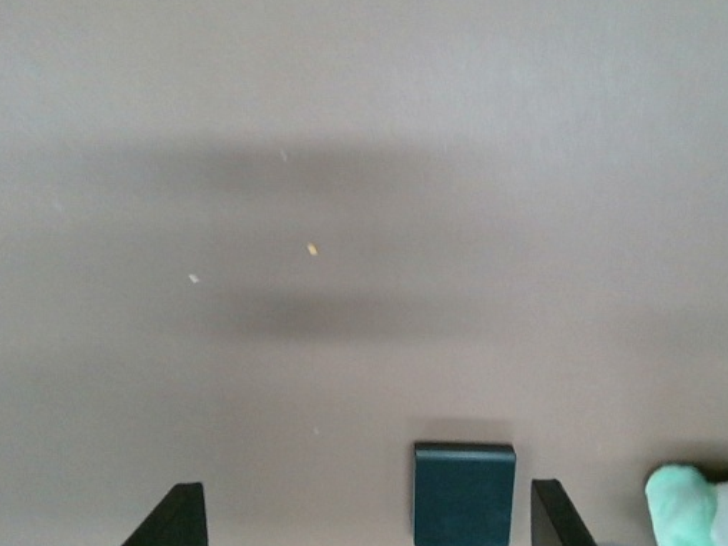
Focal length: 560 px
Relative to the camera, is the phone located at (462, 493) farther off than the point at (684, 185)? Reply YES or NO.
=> YES.
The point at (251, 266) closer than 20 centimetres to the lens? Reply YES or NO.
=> NO.
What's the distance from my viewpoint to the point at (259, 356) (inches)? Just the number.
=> 15.2
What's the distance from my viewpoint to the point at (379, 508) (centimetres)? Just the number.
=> 40.7
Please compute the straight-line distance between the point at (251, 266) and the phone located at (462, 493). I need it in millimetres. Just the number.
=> 217
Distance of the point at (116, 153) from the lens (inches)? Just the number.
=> 14.2
